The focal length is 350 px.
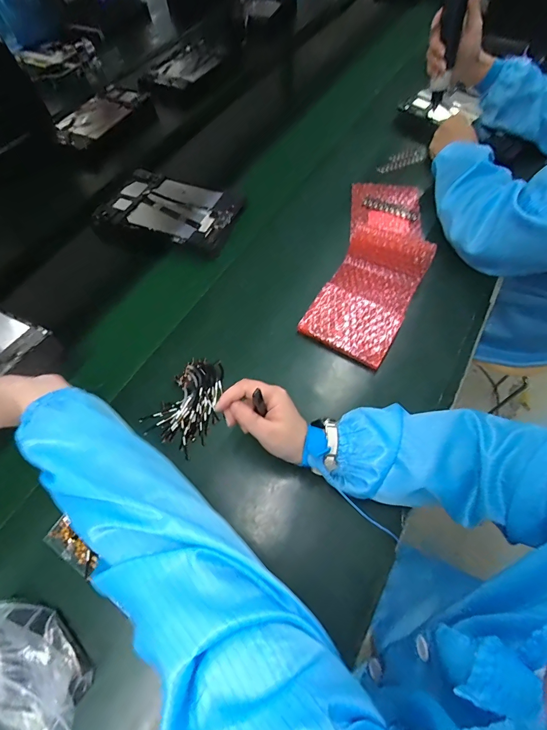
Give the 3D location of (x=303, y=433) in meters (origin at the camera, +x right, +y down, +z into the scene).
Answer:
(0.032, 0.073, 0.371)

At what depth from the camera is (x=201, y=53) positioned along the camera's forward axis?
905 mm

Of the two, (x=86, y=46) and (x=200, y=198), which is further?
(x=86, y=46)

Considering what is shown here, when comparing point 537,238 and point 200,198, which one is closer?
point 537,238

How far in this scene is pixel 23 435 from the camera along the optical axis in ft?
0.993

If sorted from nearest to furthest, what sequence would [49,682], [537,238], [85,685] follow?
1. [49,682]
2. [85,685]
3. [537,238]

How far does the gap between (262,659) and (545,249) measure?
22.10 inches

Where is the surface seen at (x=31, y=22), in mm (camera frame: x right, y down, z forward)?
(-674, -953, 971)

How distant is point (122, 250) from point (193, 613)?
57.7cm

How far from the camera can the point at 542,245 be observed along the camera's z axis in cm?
46.3

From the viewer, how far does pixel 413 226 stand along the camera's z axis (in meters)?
0.608

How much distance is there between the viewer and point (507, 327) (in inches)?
27.57

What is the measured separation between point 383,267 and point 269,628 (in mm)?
492

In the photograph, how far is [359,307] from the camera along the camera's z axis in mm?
504

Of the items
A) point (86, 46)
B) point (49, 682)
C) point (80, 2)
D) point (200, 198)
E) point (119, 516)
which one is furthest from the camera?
point (80, 2)

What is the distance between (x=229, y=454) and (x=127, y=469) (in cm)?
18.3

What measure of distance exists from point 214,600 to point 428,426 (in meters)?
0.275

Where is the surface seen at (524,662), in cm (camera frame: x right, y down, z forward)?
(15.5, 18.3, 21.4)

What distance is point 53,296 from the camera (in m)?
0.579

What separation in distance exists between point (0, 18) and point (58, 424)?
1.287m

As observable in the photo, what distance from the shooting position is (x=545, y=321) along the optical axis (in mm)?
646

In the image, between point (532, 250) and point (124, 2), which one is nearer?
point (532, 250)

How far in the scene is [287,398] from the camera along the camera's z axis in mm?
363
